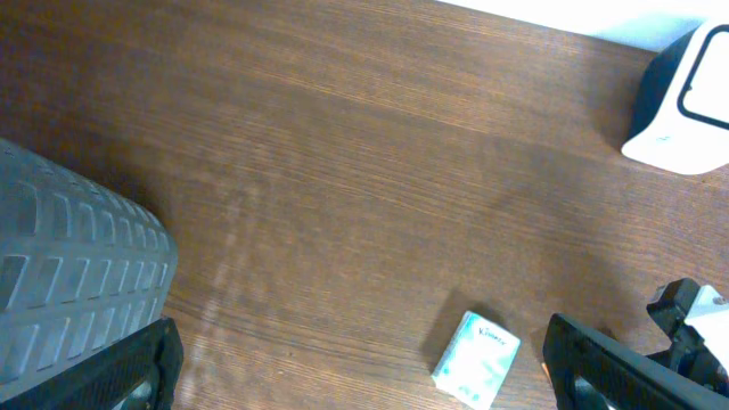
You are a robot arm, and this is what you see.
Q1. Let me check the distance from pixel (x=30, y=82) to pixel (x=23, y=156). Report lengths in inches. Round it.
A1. The distance is about 13 in.

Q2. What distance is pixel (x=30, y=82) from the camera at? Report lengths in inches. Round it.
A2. 17 in, roughly.

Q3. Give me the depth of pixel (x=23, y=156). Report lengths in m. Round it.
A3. 0.20 m from the camera.

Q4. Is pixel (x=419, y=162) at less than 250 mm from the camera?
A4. Nope.

